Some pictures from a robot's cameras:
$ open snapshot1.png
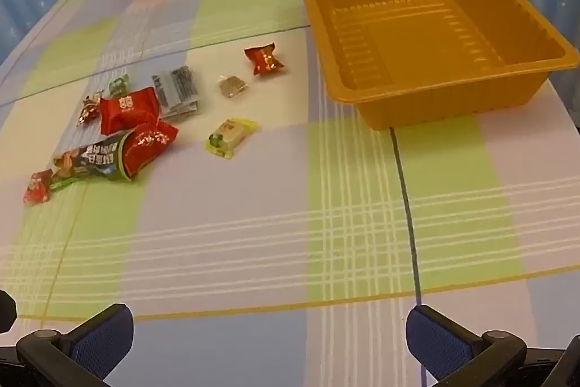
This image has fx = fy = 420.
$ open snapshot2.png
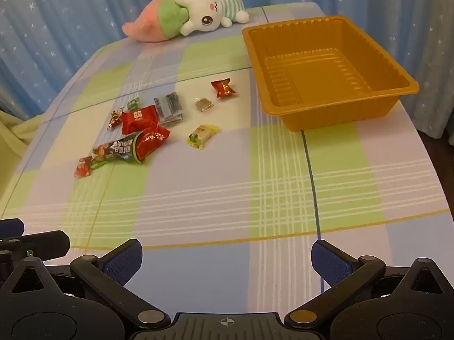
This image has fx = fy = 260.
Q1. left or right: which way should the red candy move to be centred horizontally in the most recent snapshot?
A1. right

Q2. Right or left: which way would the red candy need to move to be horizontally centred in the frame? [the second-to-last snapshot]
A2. right

